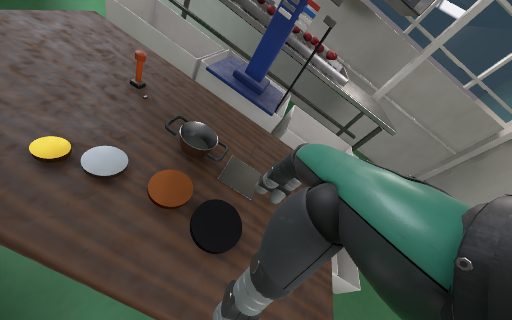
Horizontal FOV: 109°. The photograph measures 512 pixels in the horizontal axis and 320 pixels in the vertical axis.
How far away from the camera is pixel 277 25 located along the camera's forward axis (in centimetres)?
97.4

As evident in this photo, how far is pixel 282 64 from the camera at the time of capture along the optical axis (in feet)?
10.240

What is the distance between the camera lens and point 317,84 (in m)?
3.158

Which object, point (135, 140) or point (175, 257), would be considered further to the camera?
point (135, 140)

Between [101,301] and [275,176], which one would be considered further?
[101,301]

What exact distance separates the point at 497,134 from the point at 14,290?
5218mm

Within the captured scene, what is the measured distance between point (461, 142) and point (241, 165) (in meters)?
4.280

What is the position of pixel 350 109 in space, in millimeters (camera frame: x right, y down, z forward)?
(1664, -889, 3254)

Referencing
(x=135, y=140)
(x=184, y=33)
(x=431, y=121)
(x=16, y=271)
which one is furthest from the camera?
(x=431, y=121)

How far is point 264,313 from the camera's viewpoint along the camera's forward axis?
15.47 inches

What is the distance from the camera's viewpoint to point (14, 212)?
29.9 centimetres

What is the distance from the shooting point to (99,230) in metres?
0.338

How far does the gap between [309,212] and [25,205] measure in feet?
1.539

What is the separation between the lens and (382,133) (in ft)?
10.989

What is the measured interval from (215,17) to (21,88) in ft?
10.953

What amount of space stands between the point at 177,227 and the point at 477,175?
4441mm

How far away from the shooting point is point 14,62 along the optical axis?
44.3 centimetres

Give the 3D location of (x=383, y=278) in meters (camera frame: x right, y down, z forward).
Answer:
(0.043, 0.040, 0.062)

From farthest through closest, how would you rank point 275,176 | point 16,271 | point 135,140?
point 16,271, point 135,140, point 275,176

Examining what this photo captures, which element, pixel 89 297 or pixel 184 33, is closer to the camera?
pixel 89 297

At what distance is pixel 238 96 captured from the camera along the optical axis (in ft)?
3.934

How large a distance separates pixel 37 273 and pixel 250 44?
3.423 meters

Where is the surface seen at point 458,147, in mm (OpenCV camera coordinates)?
(3446, -213, 3143)
